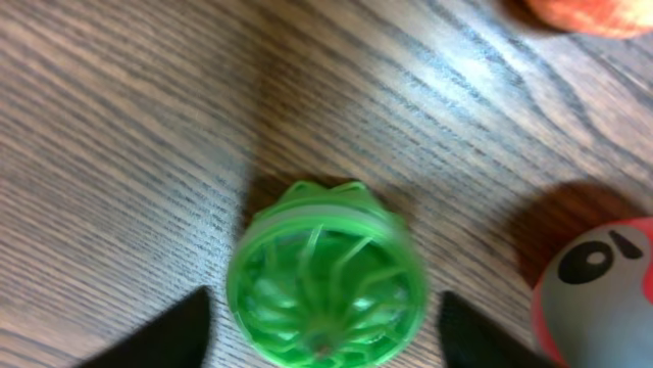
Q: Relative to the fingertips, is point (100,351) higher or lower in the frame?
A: Point (100,351) is lower in the frame.
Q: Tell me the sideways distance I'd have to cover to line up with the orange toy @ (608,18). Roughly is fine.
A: Measured left/right from the fingertips, the orange toy @ (608,18) sits 5 cm right.
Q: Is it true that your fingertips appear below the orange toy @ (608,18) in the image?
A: Yes.
